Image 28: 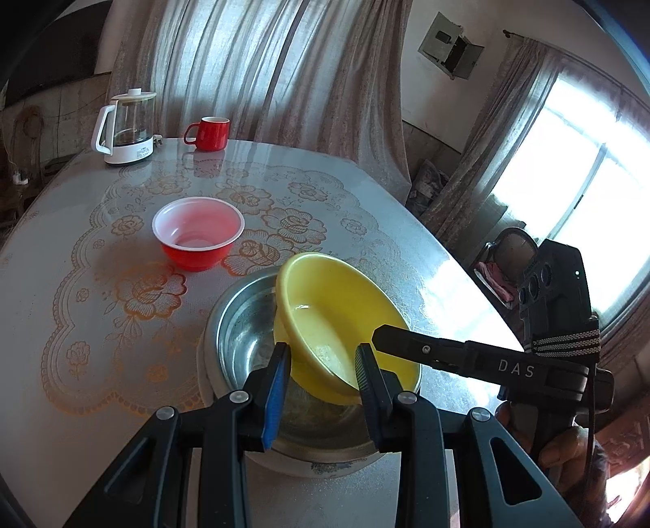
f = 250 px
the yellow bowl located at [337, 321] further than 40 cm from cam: no
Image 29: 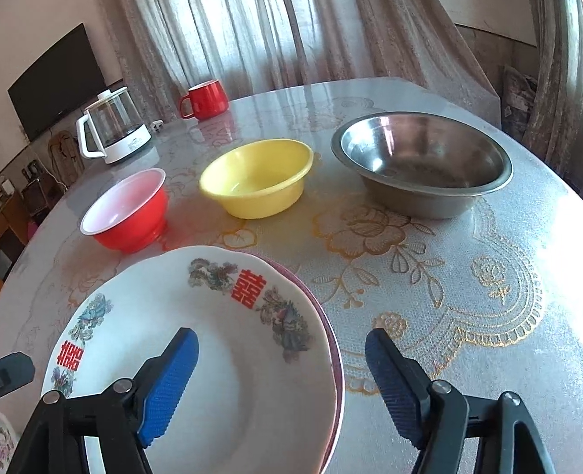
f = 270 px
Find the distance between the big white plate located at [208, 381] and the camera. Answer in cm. 14.3 cm
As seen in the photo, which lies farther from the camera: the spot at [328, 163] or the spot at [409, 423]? the spot at [328, 163]
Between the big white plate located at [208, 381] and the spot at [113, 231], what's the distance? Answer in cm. 17.1 cm
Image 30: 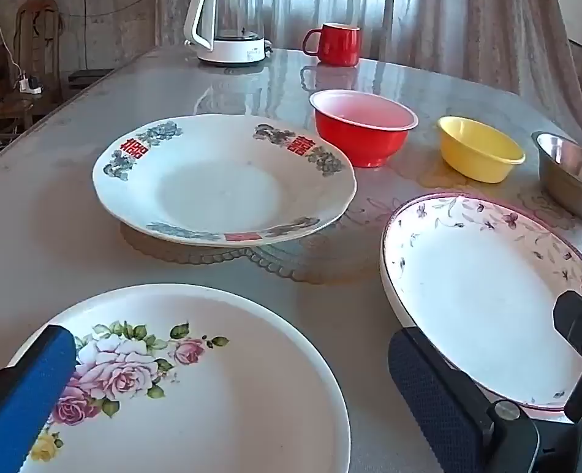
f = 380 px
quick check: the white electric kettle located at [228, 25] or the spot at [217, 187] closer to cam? the spot at [217, 187]
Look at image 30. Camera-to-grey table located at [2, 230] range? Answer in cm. 23.6 cm
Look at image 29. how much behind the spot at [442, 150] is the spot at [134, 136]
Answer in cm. 28.3 cm
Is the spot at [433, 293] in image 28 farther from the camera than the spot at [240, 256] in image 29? yes
